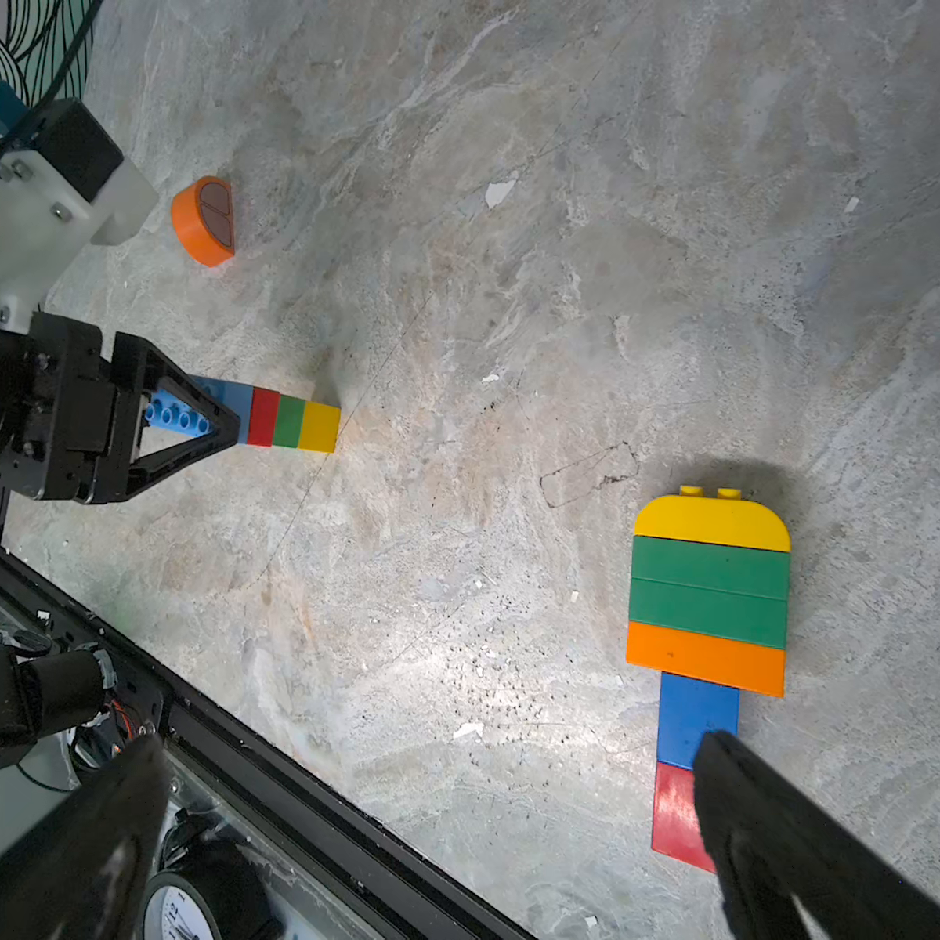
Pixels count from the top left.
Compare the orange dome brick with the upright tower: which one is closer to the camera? upright tower
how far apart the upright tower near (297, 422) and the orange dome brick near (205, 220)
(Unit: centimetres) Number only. 20.8
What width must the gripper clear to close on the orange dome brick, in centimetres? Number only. 4.9
